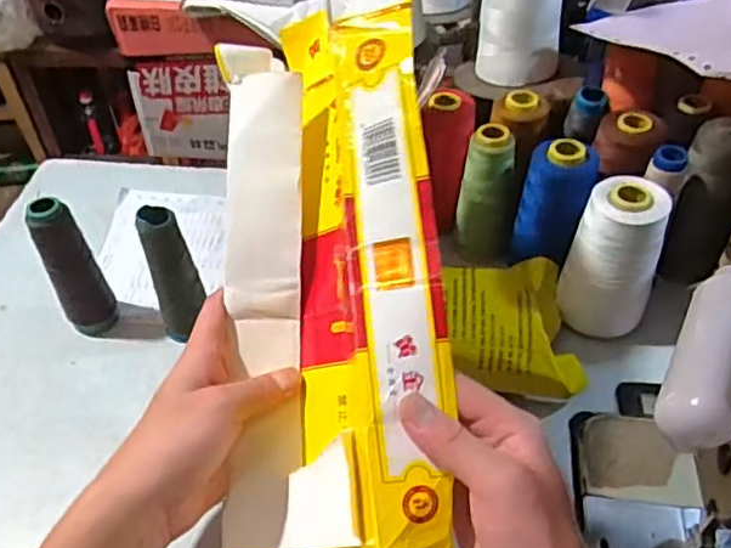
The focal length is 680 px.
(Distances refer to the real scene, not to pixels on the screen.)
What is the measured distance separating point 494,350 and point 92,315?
0.973ft

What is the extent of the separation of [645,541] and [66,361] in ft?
1.347

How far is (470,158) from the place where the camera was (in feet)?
1.727

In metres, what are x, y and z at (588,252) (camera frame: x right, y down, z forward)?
(0.150, -0.014, 0.468)

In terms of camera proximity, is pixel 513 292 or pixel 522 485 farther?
pixel 513 292

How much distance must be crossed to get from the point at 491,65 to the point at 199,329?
361 millimetres

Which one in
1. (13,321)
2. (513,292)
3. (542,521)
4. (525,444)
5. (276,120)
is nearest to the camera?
(542,521)

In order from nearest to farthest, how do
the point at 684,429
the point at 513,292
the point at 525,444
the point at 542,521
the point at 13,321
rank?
the point at 684,429 → the point at 542,521 → the point at 525,444 → the point at 513,292 → the point at 13,321

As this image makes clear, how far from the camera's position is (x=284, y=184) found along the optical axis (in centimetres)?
40.5

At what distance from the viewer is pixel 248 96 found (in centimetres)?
40.7

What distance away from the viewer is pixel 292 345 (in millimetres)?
403

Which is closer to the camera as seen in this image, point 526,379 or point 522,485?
point 522,485

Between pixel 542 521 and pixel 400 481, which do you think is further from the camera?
pixel 400 481

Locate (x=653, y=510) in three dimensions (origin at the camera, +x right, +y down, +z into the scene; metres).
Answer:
(0.171, 0.141, 0.399)

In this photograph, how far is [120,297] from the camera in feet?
1.792

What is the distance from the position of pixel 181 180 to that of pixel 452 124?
0.875ft

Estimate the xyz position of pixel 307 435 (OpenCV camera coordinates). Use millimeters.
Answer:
(-34, 95, 388)

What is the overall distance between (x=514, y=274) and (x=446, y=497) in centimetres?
20.3

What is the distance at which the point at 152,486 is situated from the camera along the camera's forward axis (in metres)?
0.320

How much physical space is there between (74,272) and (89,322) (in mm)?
43

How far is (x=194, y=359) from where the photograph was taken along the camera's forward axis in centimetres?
36.4

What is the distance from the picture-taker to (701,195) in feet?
1.619

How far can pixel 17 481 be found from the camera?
1.379 ft
